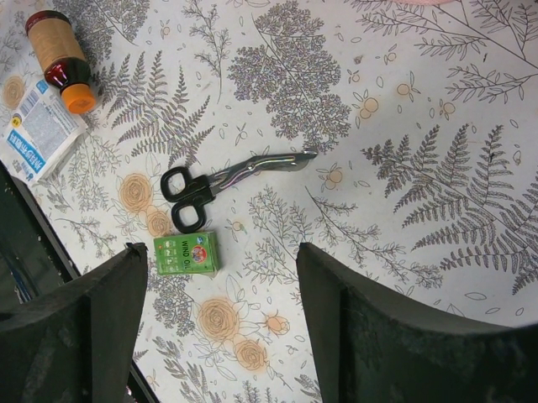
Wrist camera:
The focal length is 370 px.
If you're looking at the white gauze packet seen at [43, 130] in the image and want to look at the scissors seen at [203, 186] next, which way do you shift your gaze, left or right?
Right
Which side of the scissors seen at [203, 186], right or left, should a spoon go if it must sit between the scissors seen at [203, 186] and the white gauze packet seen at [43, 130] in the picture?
Left
